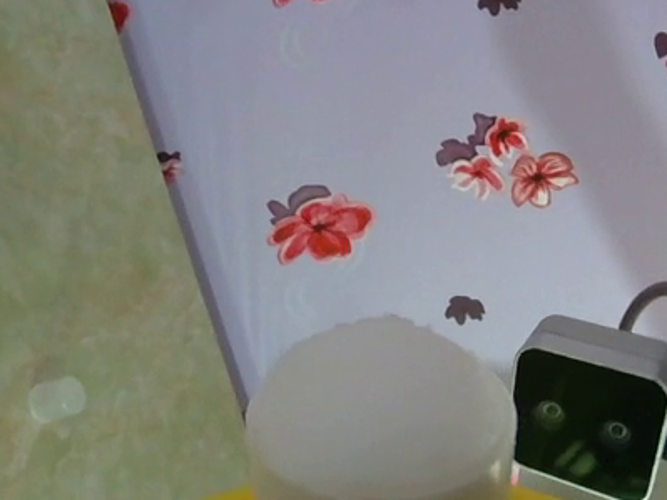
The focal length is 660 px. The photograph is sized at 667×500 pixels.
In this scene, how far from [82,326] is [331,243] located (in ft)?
0.968

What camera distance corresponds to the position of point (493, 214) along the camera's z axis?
68.9 centimetres

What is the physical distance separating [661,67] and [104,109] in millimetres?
545

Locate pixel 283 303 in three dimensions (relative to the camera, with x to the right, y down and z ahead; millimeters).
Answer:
(-56, 61, 749)

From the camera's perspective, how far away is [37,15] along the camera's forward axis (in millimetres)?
577

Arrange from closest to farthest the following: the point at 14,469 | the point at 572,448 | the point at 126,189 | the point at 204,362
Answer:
1. the point at 572,448
2. the point at 14,469
3. the point at 126,189
4. the point at 204,362

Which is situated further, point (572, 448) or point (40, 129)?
point (40, 129)

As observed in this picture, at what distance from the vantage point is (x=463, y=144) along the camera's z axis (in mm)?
687

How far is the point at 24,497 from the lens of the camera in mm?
411

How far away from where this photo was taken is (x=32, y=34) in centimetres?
56.4

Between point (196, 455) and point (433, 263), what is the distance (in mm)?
309

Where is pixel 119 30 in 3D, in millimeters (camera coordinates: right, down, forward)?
(-238, -244, 754)

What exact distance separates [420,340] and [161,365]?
1.873ft

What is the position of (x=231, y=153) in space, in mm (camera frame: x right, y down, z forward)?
(-112, -107, 742)

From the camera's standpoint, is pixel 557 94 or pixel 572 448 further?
pixel 557 94

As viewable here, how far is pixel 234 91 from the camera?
0.733 meters

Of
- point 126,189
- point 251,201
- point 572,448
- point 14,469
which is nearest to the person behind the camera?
point 572,448

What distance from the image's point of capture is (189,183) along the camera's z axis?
0.756 m

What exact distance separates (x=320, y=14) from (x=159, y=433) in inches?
17.68

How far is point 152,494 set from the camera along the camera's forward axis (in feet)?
1.744

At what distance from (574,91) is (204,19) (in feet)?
1.318

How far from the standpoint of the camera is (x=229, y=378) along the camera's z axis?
74.0 centimetres

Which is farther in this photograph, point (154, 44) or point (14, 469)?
point (154, 44)
